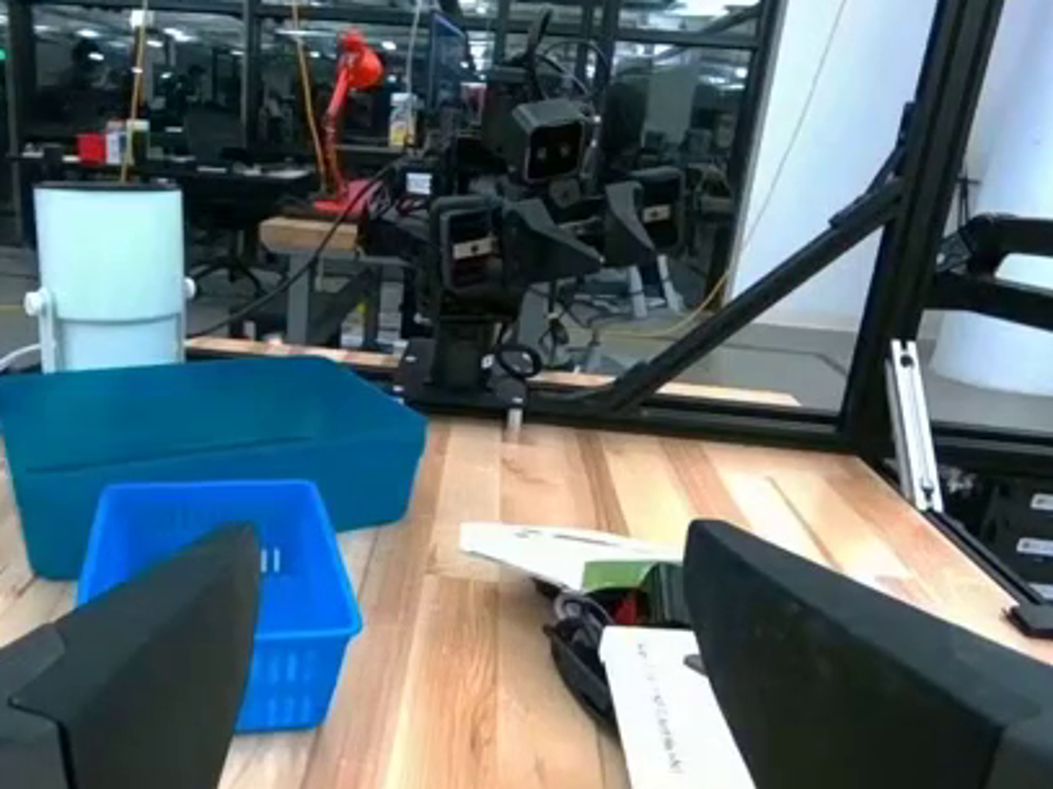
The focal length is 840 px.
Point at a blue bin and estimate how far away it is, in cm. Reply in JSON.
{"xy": [252, 417], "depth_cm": 66.9}
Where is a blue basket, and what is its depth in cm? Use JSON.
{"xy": [153, 518], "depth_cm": 45.2}
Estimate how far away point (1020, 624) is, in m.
0.48
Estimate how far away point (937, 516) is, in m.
0.64
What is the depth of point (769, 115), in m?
3.92
